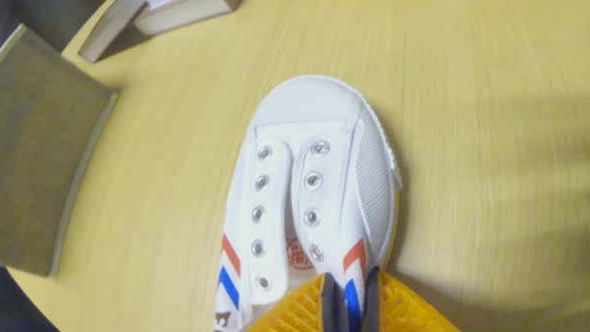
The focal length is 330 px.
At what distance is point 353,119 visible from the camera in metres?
0.160

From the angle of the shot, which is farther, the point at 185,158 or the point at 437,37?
the point at 185,158

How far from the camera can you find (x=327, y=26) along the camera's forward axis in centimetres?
26.8

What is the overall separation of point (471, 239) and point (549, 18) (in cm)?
22.1

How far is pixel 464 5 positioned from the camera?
22.1cm

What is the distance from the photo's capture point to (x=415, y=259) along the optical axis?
165 mm

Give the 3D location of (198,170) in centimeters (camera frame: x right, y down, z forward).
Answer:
(-7.9, 0.4, 25.8)

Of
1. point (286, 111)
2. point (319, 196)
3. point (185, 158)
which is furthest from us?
point (185, 158)

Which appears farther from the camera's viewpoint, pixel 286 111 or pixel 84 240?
pixel 84 240

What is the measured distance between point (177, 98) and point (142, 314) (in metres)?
0.234

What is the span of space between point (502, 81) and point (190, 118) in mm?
260

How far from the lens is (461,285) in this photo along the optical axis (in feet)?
0.488

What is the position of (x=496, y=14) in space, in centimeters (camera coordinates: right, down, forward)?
(16.1, -14.6, 20.4)

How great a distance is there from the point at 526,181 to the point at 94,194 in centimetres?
39.6

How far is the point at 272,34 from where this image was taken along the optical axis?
292mm

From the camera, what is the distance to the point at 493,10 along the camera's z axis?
20.7 centimetres

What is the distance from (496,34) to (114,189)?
1.259 feet

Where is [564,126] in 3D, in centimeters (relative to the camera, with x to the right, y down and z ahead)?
(16.8, -2.8, 15.2)

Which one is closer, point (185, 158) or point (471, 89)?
point (471, 89)

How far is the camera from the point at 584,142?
0.470 feet

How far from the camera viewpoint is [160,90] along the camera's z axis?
1.087ft

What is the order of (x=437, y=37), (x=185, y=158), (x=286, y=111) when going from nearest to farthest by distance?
(x=286, y=111) < (x=437, y=37) < (x=185, y=158)

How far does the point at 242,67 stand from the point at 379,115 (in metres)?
0.148
